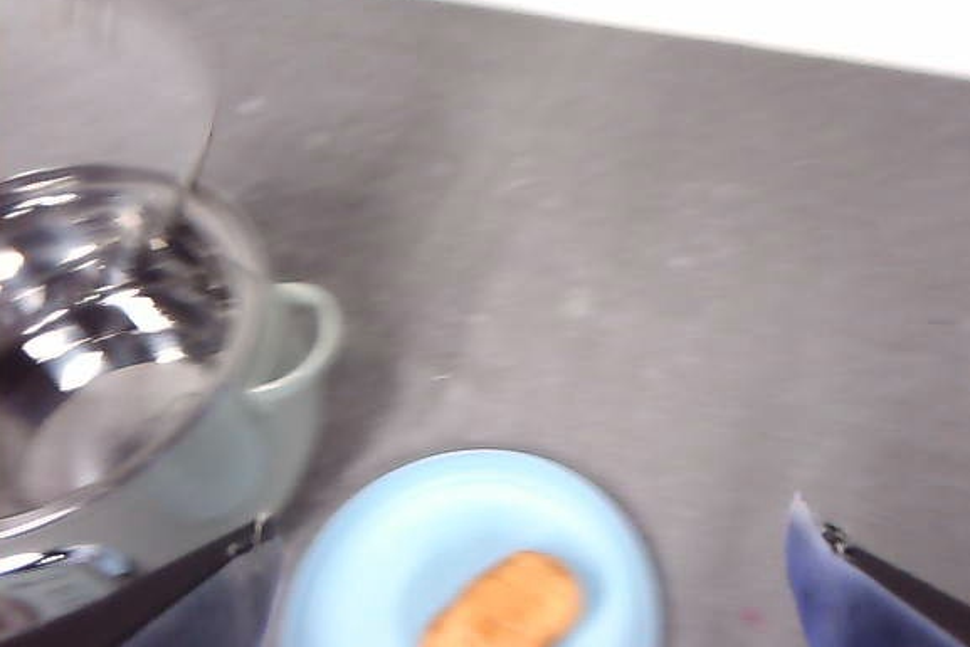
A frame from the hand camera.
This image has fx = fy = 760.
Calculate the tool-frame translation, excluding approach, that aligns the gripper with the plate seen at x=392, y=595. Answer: 8.2 cm left / 19.5 cm down
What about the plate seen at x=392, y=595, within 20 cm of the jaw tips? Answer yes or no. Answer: no
